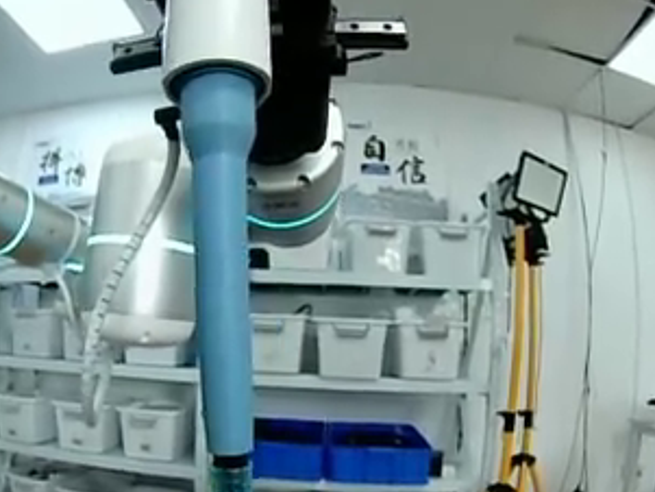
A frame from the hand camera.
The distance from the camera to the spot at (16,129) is 260.3 cm.
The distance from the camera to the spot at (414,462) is 161.5 cm.
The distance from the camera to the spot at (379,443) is 197.9 cm.
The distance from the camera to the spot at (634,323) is 241.2 cm.
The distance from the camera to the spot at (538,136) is 263.3 cm.
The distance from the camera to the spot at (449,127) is 261.1 cm.
